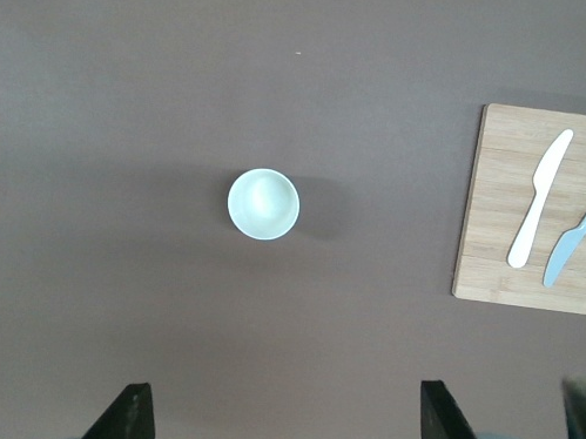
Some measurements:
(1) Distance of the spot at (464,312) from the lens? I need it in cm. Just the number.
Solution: 56.6
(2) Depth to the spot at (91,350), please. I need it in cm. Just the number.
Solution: 61.3
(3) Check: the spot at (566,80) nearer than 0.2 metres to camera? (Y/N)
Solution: N
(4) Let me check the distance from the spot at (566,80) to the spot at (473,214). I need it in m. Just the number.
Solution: 0.191
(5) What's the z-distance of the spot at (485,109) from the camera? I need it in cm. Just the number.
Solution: 52.2
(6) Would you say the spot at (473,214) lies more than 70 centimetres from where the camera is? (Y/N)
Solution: N
